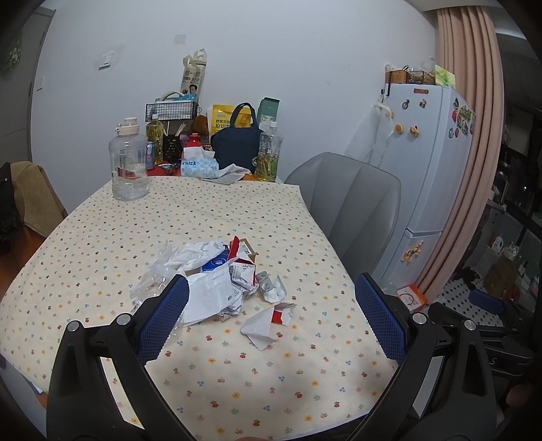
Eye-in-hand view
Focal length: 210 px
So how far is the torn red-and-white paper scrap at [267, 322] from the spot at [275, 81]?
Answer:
Roughly 116.3 cm
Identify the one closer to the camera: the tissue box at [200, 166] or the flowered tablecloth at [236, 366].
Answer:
The flowered tablecloth
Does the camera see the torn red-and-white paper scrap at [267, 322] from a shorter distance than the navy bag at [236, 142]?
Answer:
Yes
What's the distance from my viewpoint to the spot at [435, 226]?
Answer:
Roughly 102.2 cm
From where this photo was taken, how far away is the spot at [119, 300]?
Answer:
Roughly 22.4 cm
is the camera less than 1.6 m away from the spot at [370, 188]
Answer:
Yes
